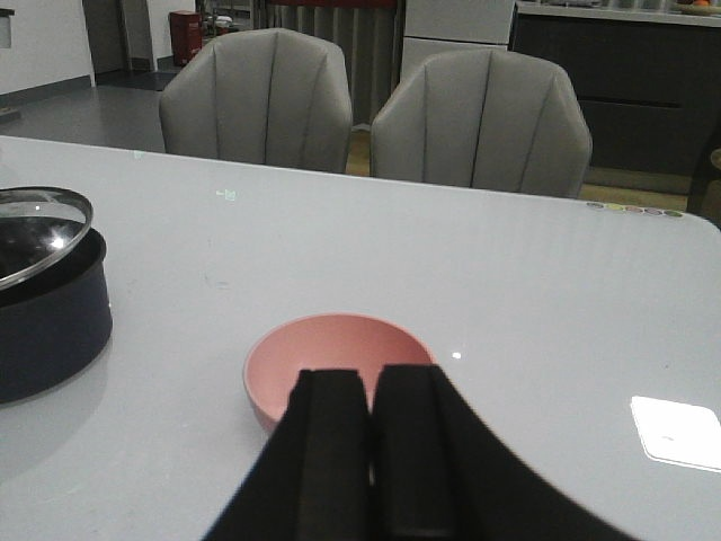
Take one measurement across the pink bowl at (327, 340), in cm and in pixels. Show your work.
Actual size ≈ 13.3 cm
Edge pixels: (246, 385), (417, 340)
Size in the image = √((417 - 246)² + (385 - 340)²) = 177 px
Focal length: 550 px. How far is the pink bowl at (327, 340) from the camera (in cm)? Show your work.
Distance from the camera = focal length × actual size / size in the image = 550 × 13.3 / 177 = 41.3 cm
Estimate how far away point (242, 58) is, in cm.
140.2
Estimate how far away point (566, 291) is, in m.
0.624
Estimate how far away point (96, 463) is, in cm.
37.9
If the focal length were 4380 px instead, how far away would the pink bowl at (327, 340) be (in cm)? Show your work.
Distance from the camera = focal length × actual size / size in the image = 4380 × 13.3 / 177 = 329.1 cm
